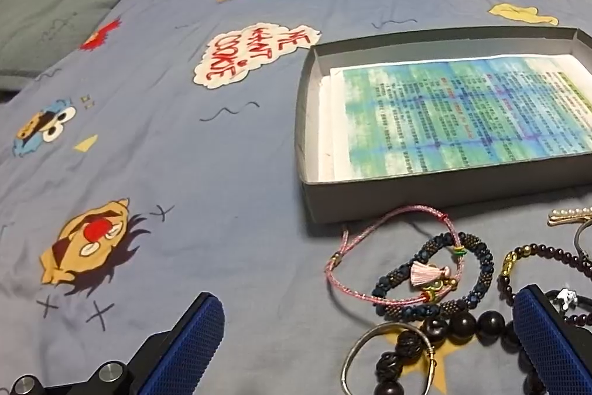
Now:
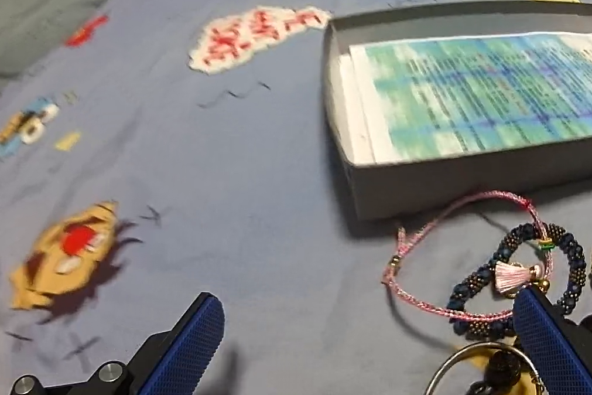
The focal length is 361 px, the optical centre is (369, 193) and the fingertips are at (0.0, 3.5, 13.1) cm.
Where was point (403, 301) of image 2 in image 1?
[336, 287]
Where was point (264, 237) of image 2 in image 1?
[242, 232]
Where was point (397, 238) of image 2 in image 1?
[342, 238]
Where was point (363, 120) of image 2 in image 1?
[330, 140]
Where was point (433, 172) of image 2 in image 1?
[372, 188]
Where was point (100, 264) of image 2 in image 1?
[115, 249]
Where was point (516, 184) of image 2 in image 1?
[444, 199]
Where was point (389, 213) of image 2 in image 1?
[337, 218]
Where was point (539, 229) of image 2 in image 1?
[453, 238]
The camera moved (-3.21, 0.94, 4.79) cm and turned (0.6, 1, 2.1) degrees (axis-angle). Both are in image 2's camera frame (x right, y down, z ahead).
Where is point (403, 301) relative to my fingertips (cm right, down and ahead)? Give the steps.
In image 1: (336, 287)
Lens distortion: small
With the camera's turn undone = (336, 287) rotated by (-0.6, -1, -2.1) degrees = (333, 292)
Parallax in x = 333 − 403 = -70 px
Pixels from centre = 333 − 369 = -36 px
Depth = (focal length × move right − pixels from centre × move ahead) / parallax = (361 × (-3.21) − (-36) × 4.79) / (-70) = (-1158.81 − (-172.44)) / (-70) = -986.37 / (-70) = 14.1 cm
Right of the camera ≈ 1.4 cm
Down from the camera ≈ 4.4 cm
From the fingertips = (right, down, depth) − fingertips = (1.4, 4.4, 14.1) − (0.0, 3.5, 13.1) = (1.4, 0.9, 1.0) cm
Between the fingers? maybe
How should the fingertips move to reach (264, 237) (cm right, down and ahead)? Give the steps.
In image 1: (242, 232)
Lens distortion: too large to triangulate
Depth ≈ 17.5 cm
Right of the camera ≈ -5.3 cm
Down from the camera ≈ 2.2 cm
From the fingertips = (right, down, depth) − fingertips = (-5.3, 2.2, 17.5) − (0.0, 3.5, 13.1) = (-5.3, -1.3, 4.4) cm
Between the fingers? no
